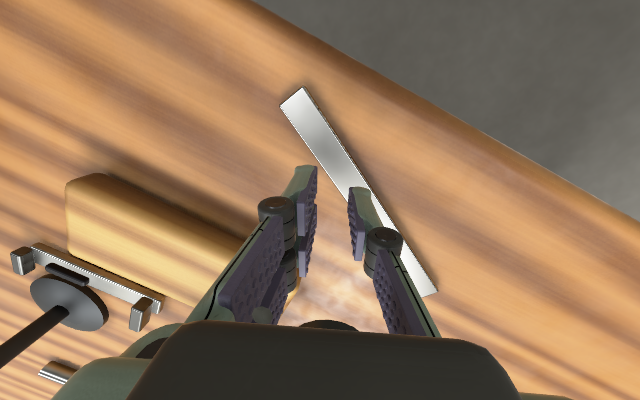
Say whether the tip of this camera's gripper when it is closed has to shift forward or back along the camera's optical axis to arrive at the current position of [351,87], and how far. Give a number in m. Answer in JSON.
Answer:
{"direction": "forward", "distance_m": 0.029}

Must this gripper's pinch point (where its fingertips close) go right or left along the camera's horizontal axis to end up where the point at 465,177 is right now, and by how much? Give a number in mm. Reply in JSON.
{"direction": "right", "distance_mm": 107}

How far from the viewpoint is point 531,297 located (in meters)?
0.22

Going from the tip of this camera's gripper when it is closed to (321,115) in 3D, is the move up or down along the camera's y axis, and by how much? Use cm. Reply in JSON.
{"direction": "up", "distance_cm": 6.8}

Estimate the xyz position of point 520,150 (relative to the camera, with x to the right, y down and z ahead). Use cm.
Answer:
(82.5, -20.4, 94.0)

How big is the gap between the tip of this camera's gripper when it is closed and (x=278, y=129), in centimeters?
8.9

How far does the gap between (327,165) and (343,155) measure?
15 millimetres

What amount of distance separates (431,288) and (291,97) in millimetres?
210

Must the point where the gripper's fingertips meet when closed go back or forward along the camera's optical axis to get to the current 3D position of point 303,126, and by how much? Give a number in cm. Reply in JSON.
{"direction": "forward", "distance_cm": 3.7}

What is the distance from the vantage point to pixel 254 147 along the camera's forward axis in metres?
0.19

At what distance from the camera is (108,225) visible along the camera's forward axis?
0.20 metres

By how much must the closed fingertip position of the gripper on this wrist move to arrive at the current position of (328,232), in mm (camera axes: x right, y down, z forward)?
(1, 23, 83)

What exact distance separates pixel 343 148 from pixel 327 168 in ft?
0.07

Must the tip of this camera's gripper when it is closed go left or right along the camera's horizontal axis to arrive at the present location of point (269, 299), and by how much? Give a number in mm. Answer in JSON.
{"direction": "left", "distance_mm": 26}

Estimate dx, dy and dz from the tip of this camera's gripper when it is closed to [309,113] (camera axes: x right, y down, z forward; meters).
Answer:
(-0.015, -0.070, 0.032)

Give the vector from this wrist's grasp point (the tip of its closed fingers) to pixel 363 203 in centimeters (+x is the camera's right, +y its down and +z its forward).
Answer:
(1.6, -0.5, -1.0)

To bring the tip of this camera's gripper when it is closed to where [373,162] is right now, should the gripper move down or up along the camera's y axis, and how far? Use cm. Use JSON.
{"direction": "up", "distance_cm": 3.7}

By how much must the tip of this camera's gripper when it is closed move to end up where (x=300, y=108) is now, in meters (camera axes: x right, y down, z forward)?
(-0.021, -0.073, 0.032)

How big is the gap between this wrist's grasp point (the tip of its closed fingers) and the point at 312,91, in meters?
0.09

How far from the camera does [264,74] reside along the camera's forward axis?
0.17 meters
